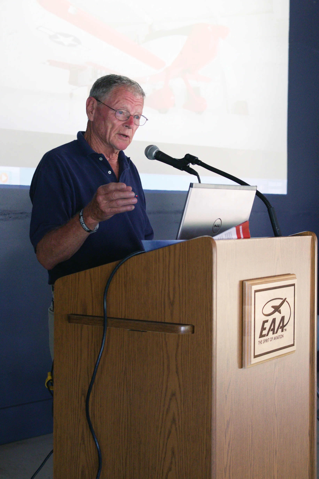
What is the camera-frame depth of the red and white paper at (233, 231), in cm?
270.3
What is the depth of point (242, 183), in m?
2.931
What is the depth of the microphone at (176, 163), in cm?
293.0
